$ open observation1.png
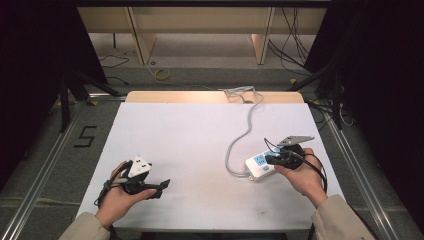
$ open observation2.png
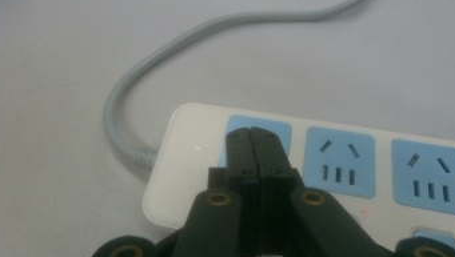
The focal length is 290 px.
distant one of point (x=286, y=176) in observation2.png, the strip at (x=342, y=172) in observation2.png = strip at (x=342, y=172) in observation2.png
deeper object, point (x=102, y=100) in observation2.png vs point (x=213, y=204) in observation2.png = point (x=102, y=100) in observation2.png
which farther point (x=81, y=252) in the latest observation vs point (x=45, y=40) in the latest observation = point (x=45, y=40) in the latest observation
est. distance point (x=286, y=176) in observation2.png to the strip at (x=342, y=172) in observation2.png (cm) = 7
